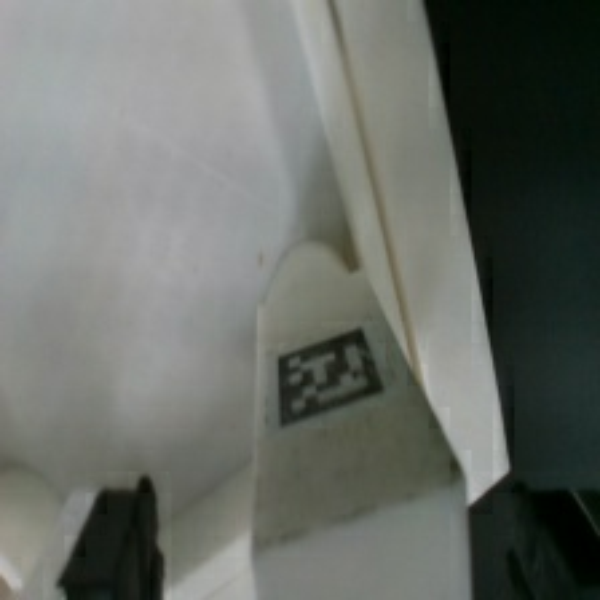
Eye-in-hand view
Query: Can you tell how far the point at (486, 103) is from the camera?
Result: In camera coordinates, the point at (486, 103) has a depth of 142 mm.
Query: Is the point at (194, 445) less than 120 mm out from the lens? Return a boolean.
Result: False
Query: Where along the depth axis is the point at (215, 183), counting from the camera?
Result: From the viewpoint of this photo, the point at (215, 183) is 139 mm away.
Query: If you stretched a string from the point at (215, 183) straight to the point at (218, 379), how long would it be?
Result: The point at (215, 183) and the point at (218, 379) are 39 mm apart.
